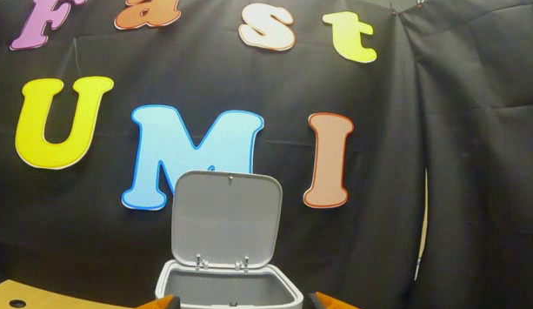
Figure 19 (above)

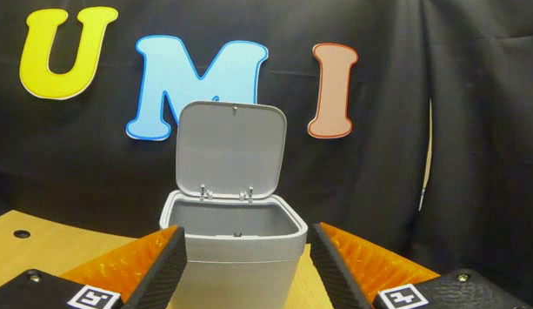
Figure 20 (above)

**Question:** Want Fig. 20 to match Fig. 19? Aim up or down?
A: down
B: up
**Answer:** B

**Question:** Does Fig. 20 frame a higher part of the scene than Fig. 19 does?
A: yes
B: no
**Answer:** B

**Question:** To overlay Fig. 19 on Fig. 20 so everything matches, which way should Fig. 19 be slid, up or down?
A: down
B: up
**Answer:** B

